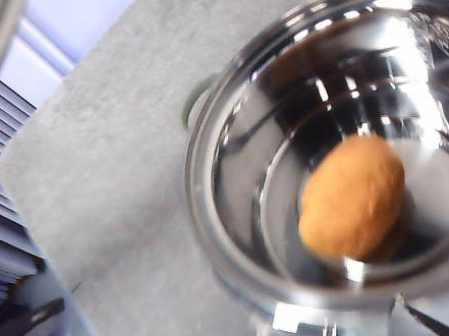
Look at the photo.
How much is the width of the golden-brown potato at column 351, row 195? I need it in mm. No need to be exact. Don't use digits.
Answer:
sixty-five millimetres
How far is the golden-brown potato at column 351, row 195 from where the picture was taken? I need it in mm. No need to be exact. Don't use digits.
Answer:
two hundred ninety-seven millimetres
